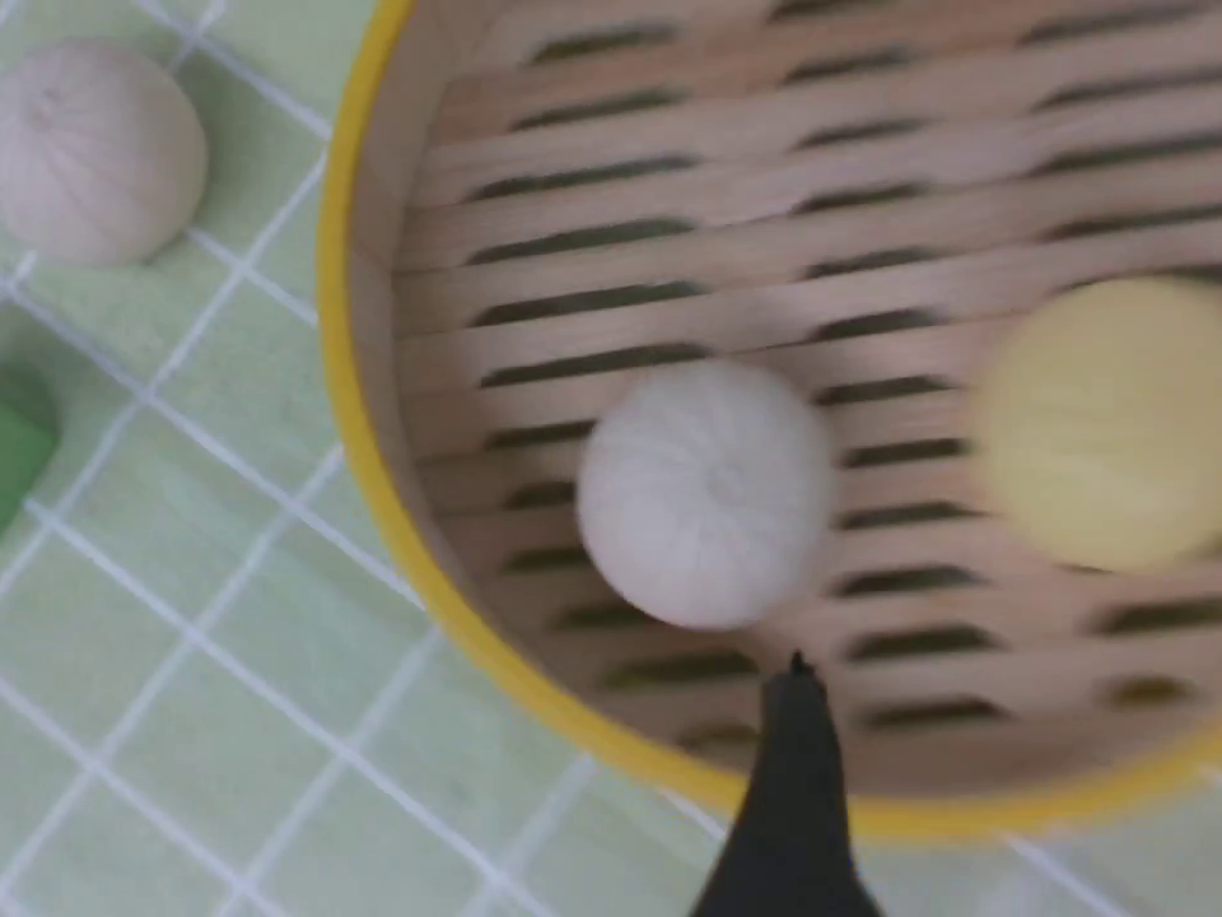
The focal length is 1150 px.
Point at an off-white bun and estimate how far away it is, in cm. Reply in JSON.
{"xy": [707, 496], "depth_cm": 22.1}
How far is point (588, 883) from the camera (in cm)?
27.4
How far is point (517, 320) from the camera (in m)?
0.260
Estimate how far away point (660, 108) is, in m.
0.259
